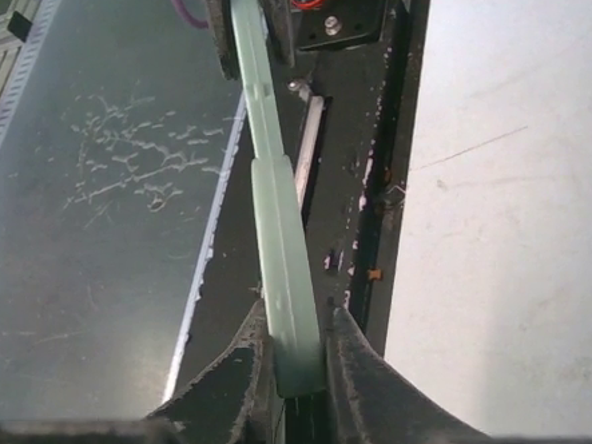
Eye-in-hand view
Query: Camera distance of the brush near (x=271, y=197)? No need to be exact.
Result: The brush near (x=271, y=197) sits about 14 centimeters away.
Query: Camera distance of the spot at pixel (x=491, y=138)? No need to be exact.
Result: The spot at pixel (x=491, y=138) sits about 36 centimeters away.
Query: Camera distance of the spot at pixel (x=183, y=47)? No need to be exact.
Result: The spot at pixel (x=183, y=47) sits about 56 centimeters away.
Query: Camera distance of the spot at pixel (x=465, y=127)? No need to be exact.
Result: The spot at pixel (x=465, y=127) sits about 37 centimeters away.
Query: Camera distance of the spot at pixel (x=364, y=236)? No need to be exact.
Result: The spot at pixel (x=364, y=236) sits about 38 centimeters away.
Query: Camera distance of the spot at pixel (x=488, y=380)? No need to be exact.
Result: The spot at pixel (x=488, y=380) sits about 30 centimeters away.
